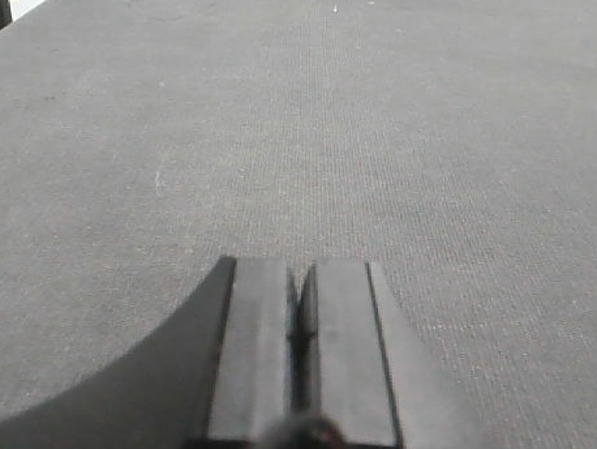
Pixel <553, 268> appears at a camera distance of 33.8 cm.
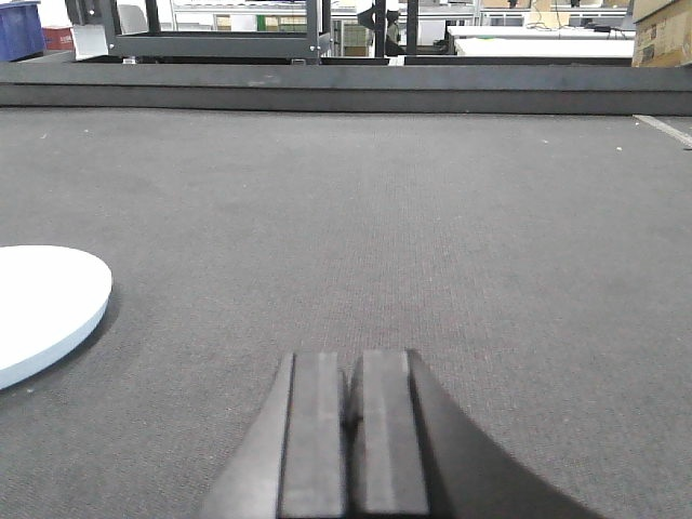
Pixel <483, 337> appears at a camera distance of 36.2 cm.
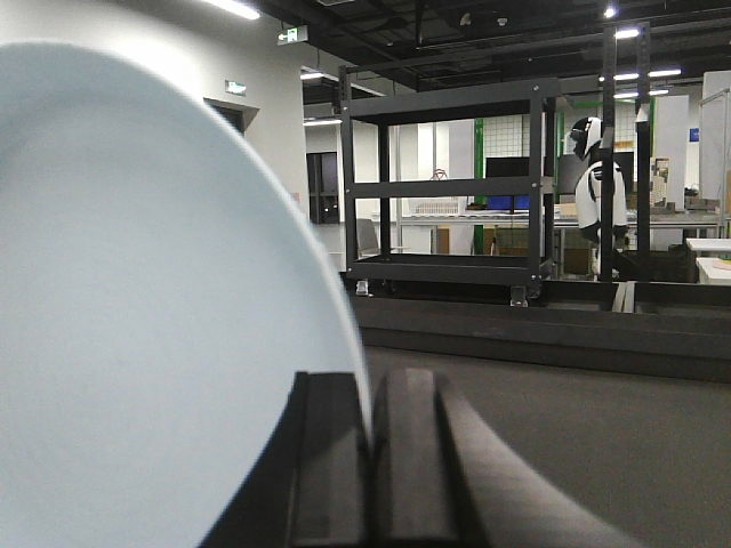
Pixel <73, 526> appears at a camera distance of 15.4 cm.
